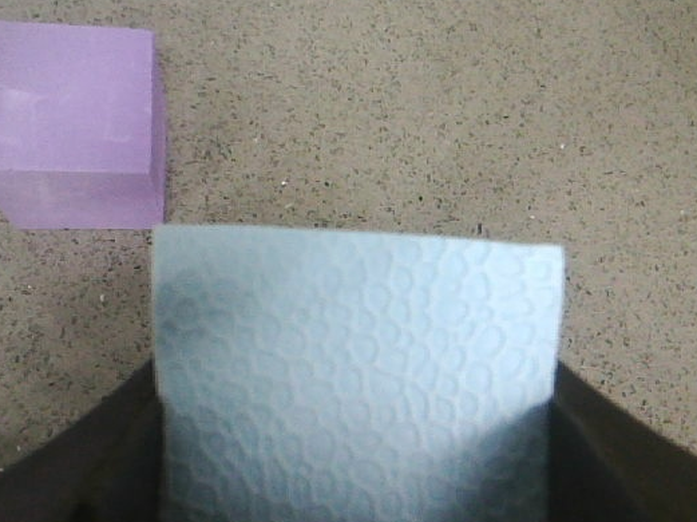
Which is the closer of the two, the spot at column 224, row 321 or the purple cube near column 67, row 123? The closer one is the spot at column 224, row 321.
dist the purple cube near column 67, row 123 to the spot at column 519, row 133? Roughly 0.216 m.
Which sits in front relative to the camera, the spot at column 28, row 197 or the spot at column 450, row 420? Looks like the spot at column 450, row 420.
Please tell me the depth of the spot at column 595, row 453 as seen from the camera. The spot at column 595, row 453 sits about 0.081 m away.
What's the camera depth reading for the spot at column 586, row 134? The camera is 0.344 m from the spot at column 586, row 134.
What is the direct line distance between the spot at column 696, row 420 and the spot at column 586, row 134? That's roughly 0.149 m.
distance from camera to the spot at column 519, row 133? Roughly 0.337 m.
